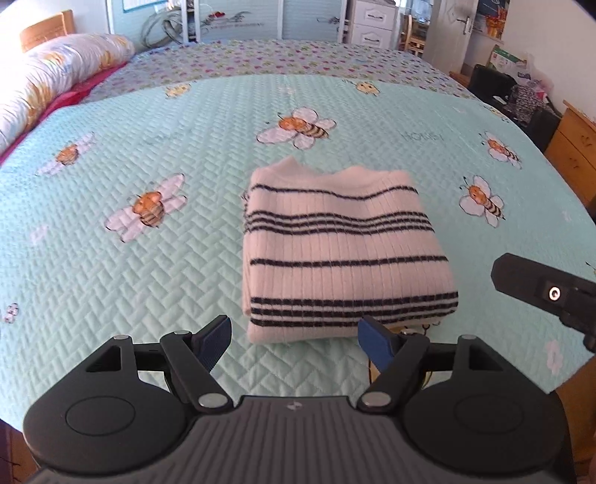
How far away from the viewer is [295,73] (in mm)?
785

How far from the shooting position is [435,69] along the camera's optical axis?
106.4cm

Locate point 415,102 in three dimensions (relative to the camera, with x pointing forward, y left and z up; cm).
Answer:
(68.1, -36.4, 44.8)

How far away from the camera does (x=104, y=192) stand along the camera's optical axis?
0.392 m

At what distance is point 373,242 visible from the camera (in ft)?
0.818

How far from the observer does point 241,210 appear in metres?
0.367

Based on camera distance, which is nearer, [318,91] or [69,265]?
[69,265]

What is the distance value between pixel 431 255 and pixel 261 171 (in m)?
0.201

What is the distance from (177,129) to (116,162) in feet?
0.496

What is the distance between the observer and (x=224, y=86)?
26.59 inches

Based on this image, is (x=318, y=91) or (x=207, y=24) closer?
(x=318, y=91)

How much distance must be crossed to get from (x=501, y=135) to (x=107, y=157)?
1064mm

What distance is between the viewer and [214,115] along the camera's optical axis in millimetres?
549

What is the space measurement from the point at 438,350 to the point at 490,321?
27.3cm

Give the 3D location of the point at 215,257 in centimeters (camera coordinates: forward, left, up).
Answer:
(31.8, 9.2, -0.5)

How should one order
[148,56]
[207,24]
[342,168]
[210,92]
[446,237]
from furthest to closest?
[207,24] > [148,56] > [210,92] > [342,168] > [446,237]

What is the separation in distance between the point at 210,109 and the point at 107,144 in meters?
0.256

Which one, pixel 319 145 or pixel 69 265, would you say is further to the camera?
pixel 319 145

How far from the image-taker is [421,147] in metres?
0.505

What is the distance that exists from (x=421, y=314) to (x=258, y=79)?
789mm

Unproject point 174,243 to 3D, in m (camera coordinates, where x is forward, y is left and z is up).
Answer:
(0.328, 0.150, 0.012)

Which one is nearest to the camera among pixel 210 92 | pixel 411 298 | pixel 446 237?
pixel 411 298

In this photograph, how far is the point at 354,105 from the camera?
24.01 inches
